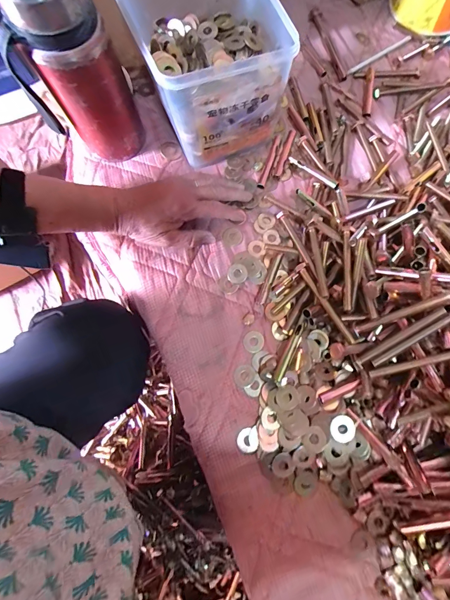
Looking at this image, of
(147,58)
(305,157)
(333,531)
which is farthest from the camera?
(305,157)

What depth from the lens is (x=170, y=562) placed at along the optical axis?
56.2 cm

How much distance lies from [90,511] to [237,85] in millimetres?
418

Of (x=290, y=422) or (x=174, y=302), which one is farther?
(x=174, y=302)

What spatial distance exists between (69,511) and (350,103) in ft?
1.918

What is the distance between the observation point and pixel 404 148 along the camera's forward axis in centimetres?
41.5

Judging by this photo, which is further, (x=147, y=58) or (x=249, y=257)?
(x=249, y=257)

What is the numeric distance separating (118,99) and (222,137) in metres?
0.121

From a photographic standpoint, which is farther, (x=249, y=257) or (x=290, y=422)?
(x=249, y=257)

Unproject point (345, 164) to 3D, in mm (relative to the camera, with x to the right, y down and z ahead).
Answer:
(172, -194, 417)

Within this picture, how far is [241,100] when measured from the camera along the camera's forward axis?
1.061 ft

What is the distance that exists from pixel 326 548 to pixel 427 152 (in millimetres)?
502

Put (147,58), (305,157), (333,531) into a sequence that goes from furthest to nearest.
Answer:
(305,157)
(333,531)
(147,58)

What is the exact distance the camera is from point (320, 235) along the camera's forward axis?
1.306 feet

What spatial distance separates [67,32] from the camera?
0.263 m

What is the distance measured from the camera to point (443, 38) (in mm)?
437

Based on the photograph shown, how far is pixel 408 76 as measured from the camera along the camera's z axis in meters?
0.433

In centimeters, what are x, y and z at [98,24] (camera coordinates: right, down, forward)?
(-11.2, -24.6, 27.0)

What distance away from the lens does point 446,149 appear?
1.342ft

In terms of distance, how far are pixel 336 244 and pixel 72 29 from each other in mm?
337

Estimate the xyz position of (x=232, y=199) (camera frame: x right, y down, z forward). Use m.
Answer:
(0.011, -0.132, 0.398)

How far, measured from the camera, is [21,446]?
0.320 m

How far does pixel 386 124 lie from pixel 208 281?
1.148 ft
